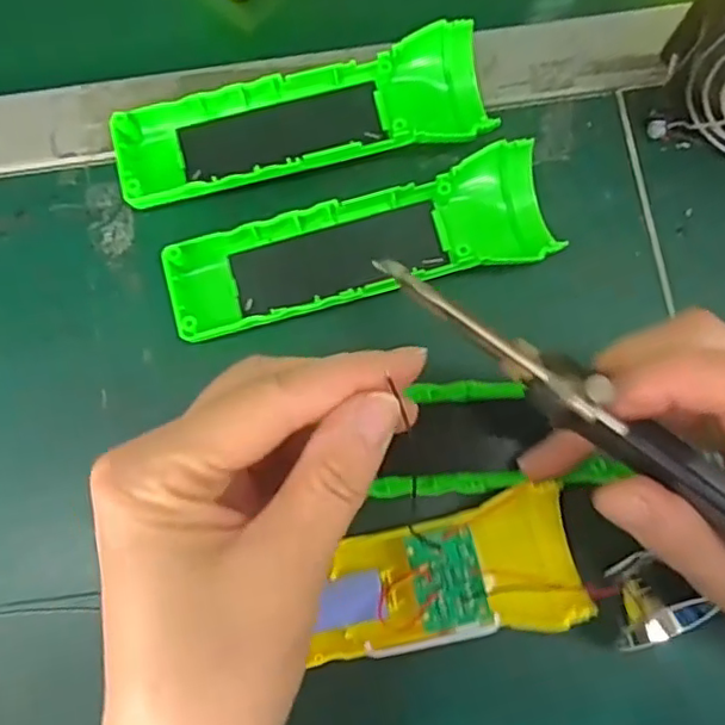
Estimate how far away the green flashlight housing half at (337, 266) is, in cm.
29.2
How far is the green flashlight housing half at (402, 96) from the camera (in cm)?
30.0
